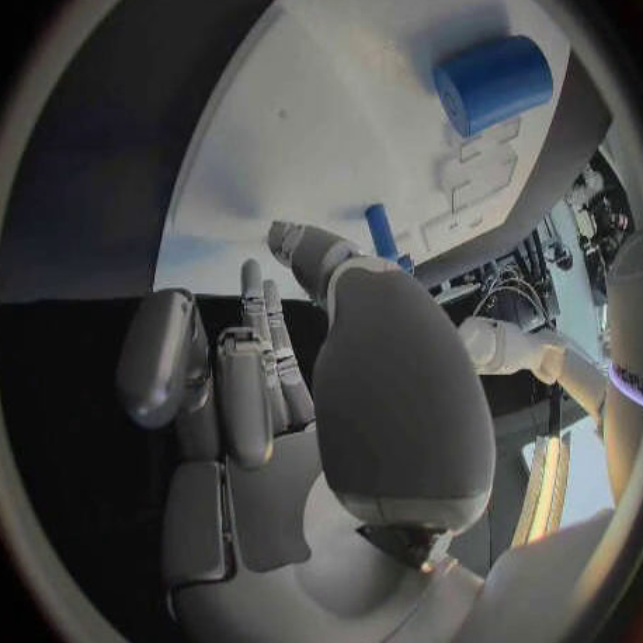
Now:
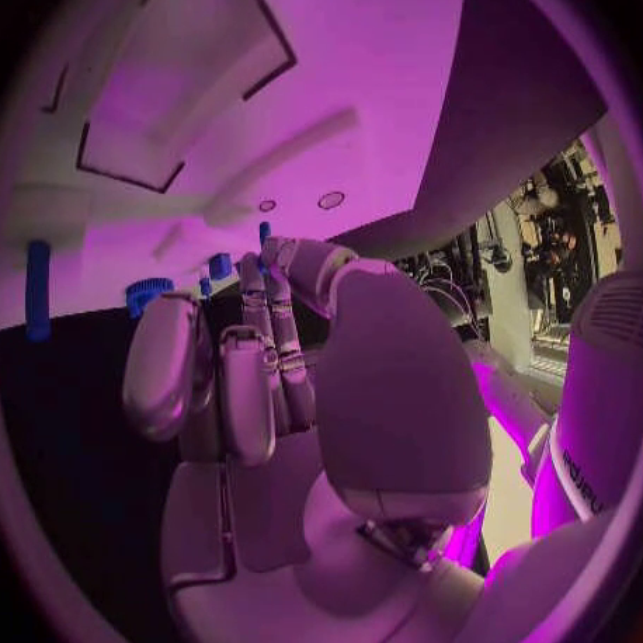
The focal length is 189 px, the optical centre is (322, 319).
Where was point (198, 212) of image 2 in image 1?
[424, 225]
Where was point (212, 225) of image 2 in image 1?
[423, 234]
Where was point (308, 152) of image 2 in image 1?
[482, 202]
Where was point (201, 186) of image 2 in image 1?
[438, 211]
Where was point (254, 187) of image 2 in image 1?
[456, 216]
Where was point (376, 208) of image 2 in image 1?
[486, 226]
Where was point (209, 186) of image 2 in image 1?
[440, 212]
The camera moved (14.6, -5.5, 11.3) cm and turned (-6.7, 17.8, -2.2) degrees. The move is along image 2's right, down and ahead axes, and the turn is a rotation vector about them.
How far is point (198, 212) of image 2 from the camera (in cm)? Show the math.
Match in image 1: (424, 225)
Lens distortion: too large to triangulate
Depth by eye ≈ 10.4 cm
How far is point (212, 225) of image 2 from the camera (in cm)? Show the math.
Match in image 1: (423, 234)
Lens distortion: too large to triangulate
Depth by eye ≈ 12.0 cm
